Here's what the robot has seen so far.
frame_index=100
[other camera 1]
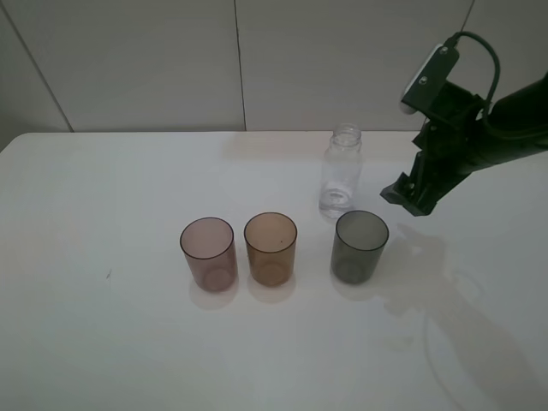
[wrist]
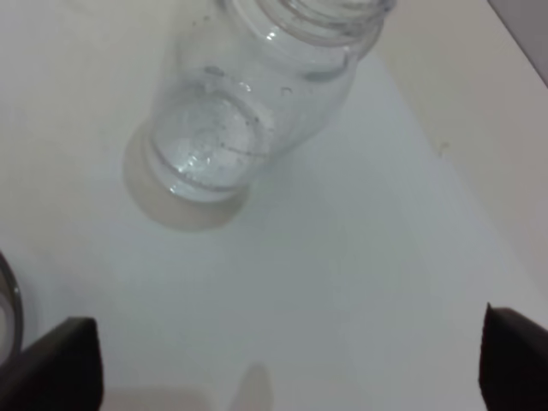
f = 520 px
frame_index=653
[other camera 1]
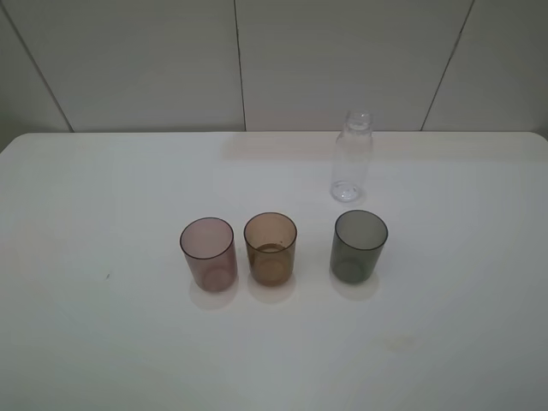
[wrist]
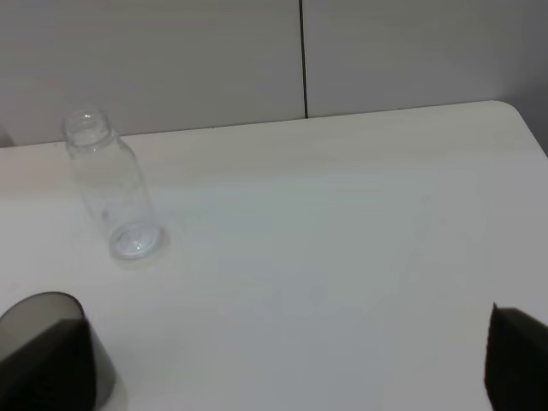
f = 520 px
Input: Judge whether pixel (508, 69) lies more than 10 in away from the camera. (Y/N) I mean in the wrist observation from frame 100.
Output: Y
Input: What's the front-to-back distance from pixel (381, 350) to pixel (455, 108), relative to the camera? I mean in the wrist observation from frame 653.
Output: around 9.6 in
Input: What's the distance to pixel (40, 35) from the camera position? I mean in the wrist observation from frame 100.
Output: around 10.6 in
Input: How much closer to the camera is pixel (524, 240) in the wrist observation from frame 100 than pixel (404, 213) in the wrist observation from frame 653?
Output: 8.2 in
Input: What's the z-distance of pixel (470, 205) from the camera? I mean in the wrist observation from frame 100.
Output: around 13.9 in
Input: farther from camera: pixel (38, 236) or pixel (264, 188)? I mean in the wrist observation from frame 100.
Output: pixel (264, 188)
